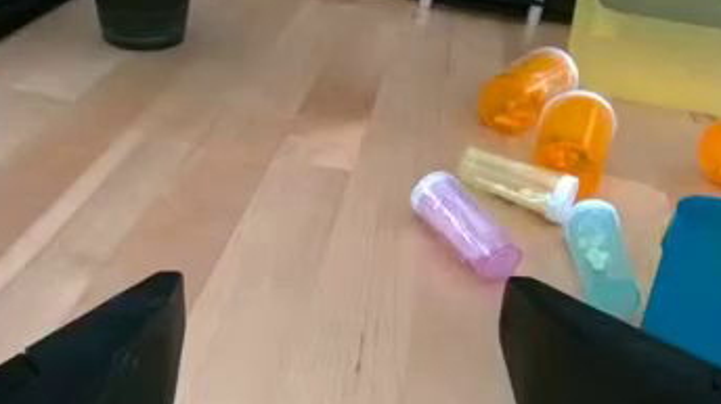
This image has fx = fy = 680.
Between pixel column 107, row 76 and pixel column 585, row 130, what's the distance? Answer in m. 0.320
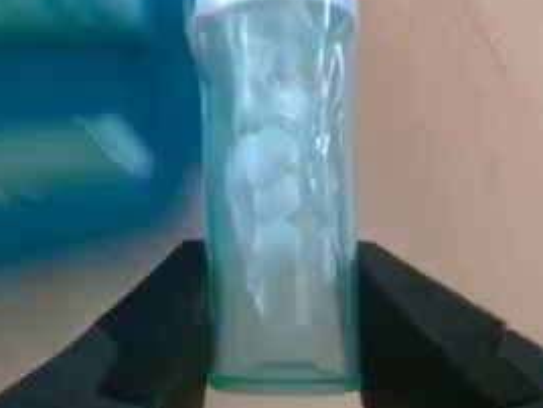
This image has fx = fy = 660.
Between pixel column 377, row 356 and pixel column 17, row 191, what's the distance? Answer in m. 0.143
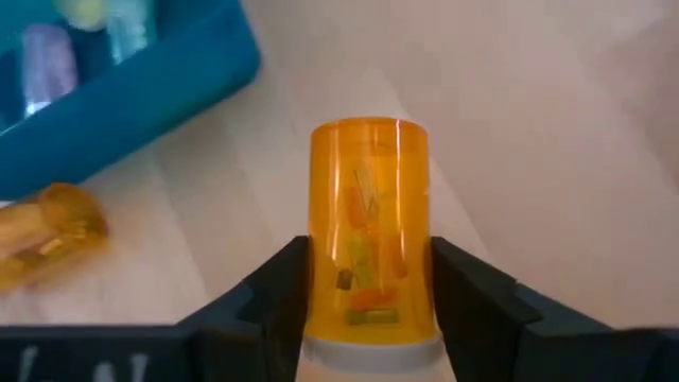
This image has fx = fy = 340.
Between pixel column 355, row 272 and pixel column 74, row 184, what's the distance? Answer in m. 0.190
